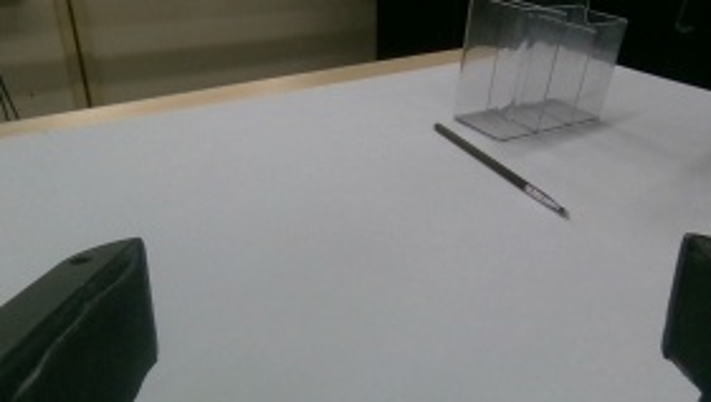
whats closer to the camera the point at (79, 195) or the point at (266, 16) The point at (79, 195).
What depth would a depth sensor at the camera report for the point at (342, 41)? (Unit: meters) 1.866 m.
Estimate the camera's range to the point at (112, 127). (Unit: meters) 0.406 m.
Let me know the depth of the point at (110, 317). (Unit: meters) 0.077 m.
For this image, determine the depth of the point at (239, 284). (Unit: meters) 0.262 m.
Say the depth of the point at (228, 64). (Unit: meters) 1.653 m.
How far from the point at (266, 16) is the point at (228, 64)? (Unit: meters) 0.183 m.
